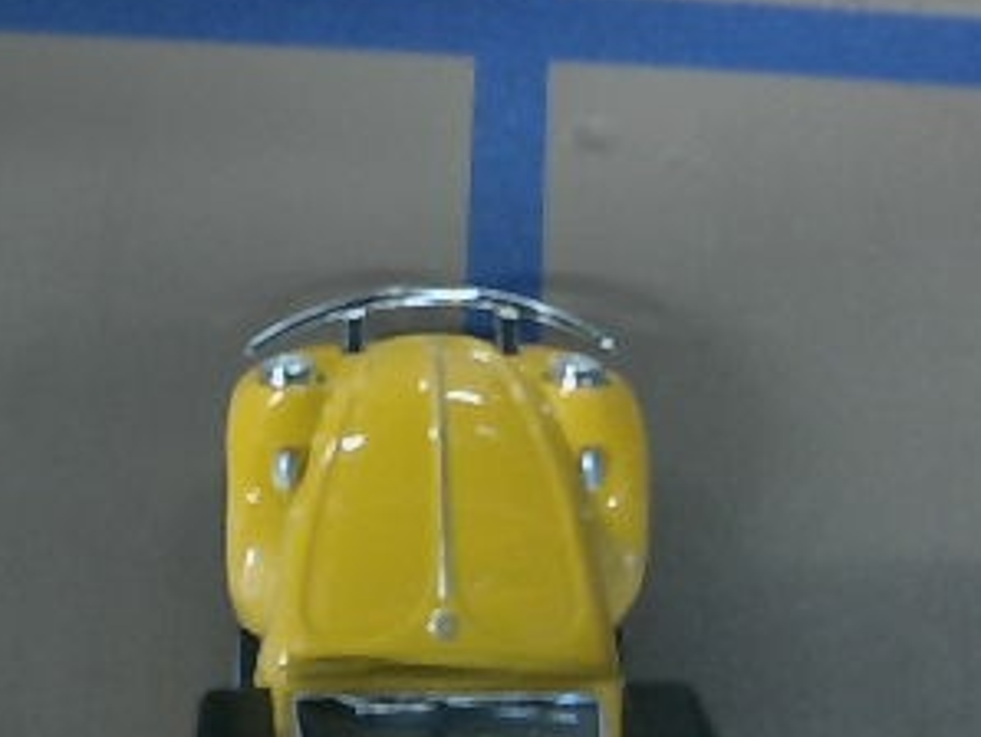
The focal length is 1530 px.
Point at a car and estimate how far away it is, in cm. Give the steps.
Position in the image: (436, 445)
Endpoints: (251, 658), (617, 658)
Size in pixels = 617 - 251 = 366 px
Physical size: about 3.5 cm
Distance = focal length * physical size / size in pixels = 1530 * 3.5 / 366 = 14.6 cm
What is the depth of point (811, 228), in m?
0.203
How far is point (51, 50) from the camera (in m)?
0.205
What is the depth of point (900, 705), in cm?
19.3
